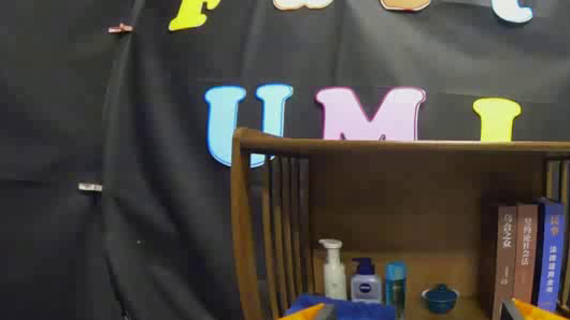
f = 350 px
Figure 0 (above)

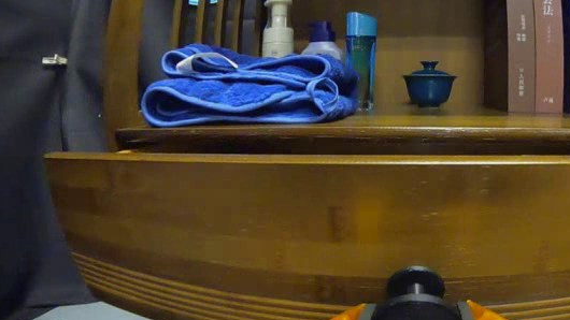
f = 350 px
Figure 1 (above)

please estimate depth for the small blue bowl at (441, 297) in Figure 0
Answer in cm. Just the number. 59.2
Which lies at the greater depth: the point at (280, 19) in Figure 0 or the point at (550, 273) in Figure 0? point at (280, 19) in Figure 0
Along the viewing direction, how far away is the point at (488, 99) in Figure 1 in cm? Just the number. 45.1
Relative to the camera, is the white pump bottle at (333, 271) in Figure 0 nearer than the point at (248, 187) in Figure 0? no
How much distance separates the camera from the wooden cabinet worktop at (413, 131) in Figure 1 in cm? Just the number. 21.4
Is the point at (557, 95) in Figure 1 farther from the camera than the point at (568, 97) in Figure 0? no
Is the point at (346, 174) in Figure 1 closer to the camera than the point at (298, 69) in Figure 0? yes
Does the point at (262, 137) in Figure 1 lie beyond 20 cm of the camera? yes
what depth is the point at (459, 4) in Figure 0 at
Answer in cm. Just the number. 106.2
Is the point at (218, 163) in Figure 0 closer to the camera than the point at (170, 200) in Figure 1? no
